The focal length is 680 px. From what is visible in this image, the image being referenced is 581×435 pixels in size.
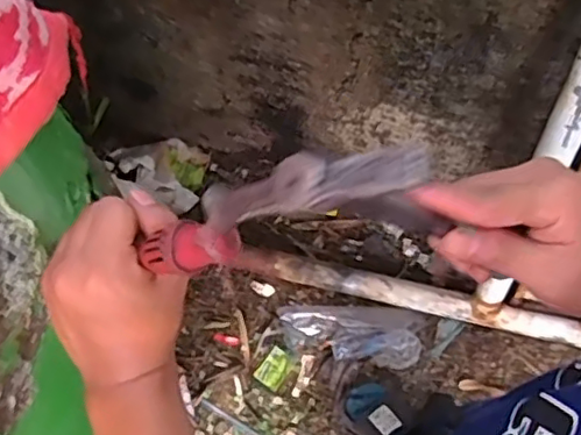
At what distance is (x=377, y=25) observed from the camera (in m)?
1.151

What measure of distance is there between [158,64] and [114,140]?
0.303 metres

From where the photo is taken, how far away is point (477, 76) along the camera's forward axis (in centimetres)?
119.7

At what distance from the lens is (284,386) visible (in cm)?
140.5

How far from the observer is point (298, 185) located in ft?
0.867

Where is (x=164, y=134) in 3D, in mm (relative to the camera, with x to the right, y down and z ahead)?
(-298, -197, 1592)

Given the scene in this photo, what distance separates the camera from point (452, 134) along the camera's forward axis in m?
1.342

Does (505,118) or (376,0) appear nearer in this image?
(376,0)

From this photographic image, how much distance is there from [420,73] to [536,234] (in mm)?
923

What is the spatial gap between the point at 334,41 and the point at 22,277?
86.5cm

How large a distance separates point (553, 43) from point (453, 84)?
0.604 ft

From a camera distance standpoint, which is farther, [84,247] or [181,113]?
[181,113]

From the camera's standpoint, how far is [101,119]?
62.29 inches

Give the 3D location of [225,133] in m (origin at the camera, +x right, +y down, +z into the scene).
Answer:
(-0.148, -0.192, 1.532)

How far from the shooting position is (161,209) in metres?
0.371

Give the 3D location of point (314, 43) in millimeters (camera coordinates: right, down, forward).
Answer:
(44, -315, 1228)

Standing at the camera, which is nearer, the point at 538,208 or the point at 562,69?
the point at 538,208

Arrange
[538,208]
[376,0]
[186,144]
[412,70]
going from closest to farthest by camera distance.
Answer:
[538,208], [376,0], [412,70], [186,144]

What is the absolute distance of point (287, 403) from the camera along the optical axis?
139.3cm

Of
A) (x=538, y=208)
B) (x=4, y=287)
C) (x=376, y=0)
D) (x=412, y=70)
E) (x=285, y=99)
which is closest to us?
(x=538, y=208)

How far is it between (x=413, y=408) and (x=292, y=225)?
0.455 m

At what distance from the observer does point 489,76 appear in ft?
3.912

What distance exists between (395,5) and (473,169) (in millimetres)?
435
